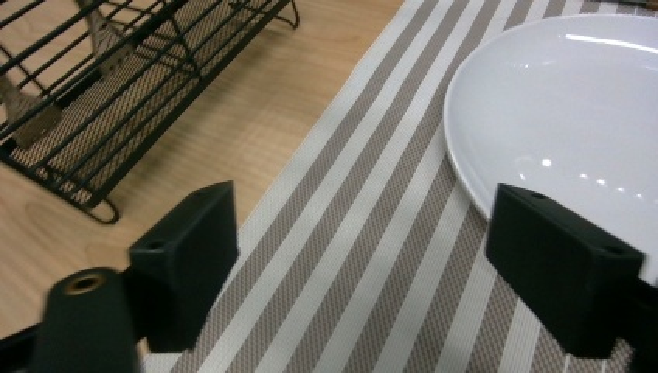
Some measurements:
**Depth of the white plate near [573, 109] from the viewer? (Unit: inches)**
Estimated at 8.0 inches.

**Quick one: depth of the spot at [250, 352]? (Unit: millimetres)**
153 millimetres.

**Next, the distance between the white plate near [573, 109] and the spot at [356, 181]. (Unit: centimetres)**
Looks like 14.0 centimetres.

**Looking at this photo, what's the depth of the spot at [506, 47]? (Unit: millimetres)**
I'd estimate 219 millimetres.

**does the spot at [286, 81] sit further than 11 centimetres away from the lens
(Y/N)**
Y.

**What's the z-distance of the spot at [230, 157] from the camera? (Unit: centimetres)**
I'd say 21.3 centimetres.

